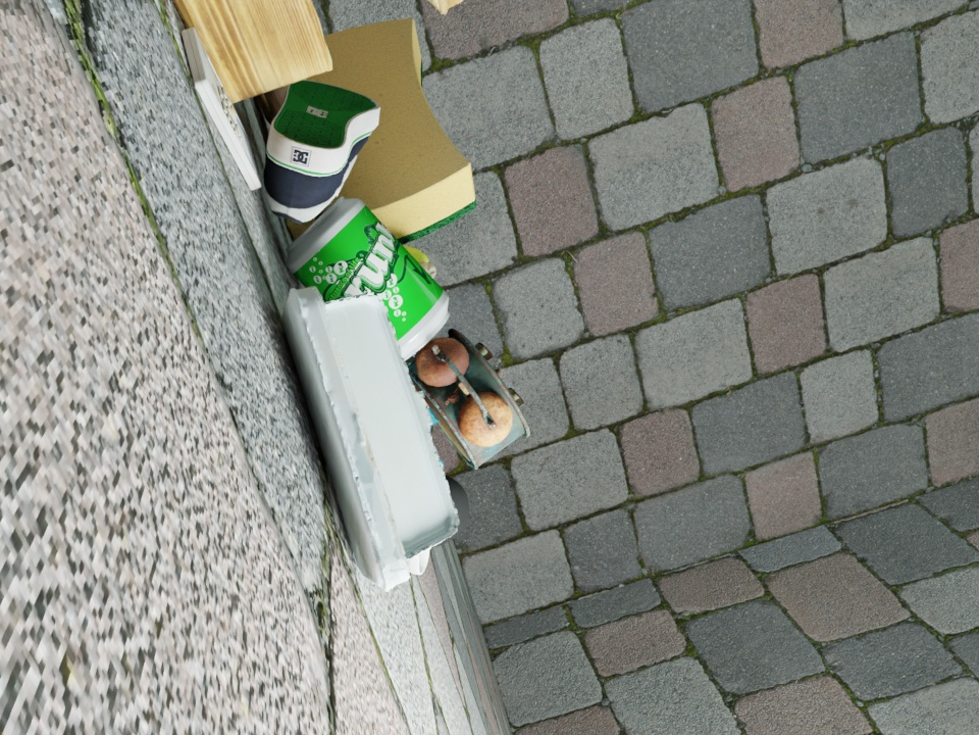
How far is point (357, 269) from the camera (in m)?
0.78
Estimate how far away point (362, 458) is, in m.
0.63
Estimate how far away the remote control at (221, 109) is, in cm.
69.2
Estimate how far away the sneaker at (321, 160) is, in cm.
81.9
